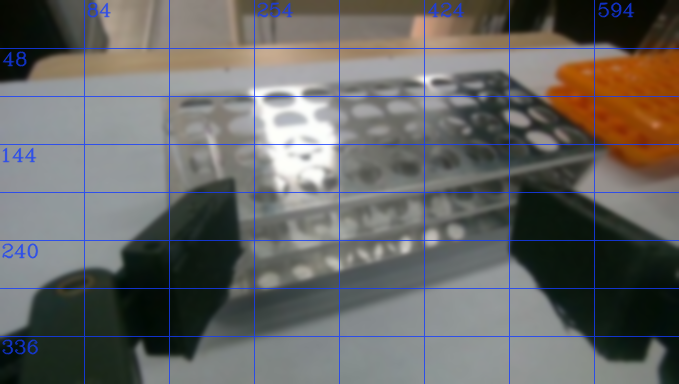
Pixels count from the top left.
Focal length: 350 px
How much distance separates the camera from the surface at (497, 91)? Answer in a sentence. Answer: Its depth is about 24.1cm.
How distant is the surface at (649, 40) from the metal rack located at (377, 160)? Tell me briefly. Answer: About 39.0cm.
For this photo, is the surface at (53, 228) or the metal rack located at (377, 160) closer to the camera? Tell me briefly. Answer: Going with the metal rack located at (377, 160).
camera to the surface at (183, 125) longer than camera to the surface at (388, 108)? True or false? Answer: false
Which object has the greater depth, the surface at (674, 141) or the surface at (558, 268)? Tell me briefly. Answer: Probably the surface at (674, 141).
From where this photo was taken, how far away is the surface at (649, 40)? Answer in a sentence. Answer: I'd estimate 36.5cm.
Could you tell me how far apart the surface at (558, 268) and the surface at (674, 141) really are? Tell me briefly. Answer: Somewhere around 31.4cm.
